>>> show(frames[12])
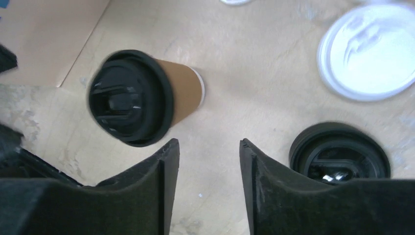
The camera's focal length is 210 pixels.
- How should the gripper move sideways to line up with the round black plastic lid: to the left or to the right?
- right
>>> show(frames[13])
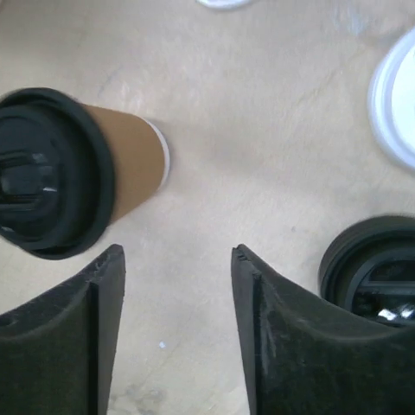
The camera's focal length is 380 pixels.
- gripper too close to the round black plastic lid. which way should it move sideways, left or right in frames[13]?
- left
